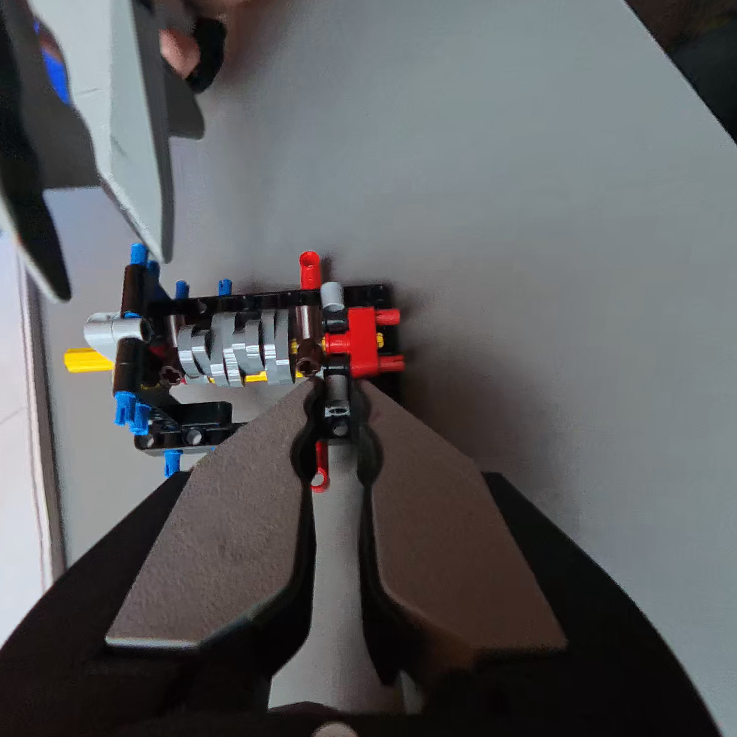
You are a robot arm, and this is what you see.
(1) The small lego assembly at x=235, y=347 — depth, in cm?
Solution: 13.8 cm, roughly.
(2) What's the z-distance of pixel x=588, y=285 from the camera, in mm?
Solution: 154 mm or so.
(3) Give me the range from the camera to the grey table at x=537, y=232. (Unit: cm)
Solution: I'd say 16.7 cm.
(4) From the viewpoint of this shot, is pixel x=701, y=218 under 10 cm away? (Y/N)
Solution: N
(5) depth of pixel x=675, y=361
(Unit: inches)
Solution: About 5.4 in from the camera.
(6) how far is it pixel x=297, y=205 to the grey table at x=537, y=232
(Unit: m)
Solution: 0.101 m
